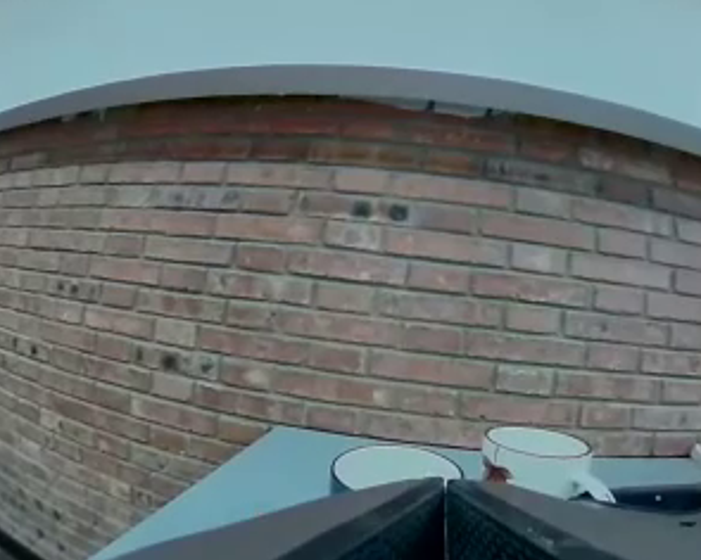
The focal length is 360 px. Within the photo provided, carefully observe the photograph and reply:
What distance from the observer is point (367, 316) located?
0.671 metres

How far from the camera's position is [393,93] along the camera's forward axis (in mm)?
651

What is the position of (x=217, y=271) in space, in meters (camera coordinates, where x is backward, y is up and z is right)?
(-0.751, 0.019, -0.275)

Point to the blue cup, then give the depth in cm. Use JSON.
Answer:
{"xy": [395, 468], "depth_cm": 20.0}

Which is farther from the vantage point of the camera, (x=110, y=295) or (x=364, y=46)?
(x=110, y=295)

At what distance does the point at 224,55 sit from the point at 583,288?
0.824 metres

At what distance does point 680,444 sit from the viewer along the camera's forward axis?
495 millimetres

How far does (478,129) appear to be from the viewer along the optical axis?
0.664 meters

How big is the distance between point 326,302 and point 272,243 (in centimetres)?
16.5

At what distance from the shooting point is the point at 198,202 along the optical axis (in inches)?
30.72

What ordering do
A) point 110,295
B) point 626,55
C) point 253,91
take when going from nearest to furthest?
point 626,55 → point 253,91 → point 110,295

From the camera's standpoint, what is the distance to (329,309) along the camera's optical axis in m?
0.688

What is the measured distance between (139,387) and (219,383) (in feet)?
0.720

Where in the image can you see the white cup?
(535, 456)

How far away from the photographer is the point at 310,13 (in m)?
0.624

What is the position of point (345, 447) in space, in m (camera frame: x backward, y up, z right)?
(-0.603, -0.295, -0.017)

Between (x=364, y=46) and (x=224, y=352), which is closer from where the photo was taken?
(x=364, y=46)

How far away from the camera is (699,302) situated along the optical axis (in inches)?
20.53

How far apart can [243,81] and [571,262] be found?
73.4 centimetres
